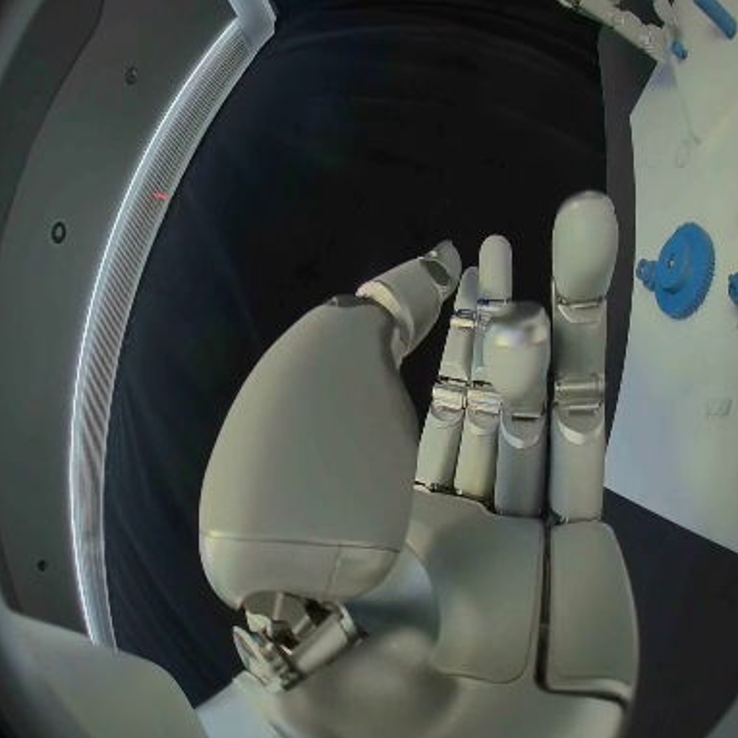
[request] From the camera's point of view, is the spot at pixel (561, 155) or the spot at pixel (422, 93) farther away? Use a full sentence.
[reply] When the spot at pixel (422, 93) and the spot at pixel (561, 155) are compared by camera distance, the farther is the spot at pixel (422, 93).
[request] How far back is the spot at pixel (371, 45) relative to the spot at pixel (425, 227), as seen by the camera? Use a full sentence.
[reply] Relative to the camera, the spot at pixel (371, 45) is deeper than the spot at pixel (425, 227) by 14.6cm.
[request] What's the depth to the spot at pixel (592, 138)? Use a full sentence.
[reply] The spot at pixel (592, 138) appears at a camera distance of 44.0cm.
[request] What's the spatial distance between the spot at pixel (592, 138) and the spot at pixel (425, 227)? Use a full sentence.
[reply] The estimated distance from the spot at pixel (425, 227) to the spot at pixel (592, 138) is 55.7cm.
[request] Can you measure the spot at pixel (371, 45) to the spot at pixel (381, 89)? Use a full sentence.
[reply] The 3D distance between the spot at pixel (371, 45) and the spot at pixel (381, 89) comes to 30.3cm.
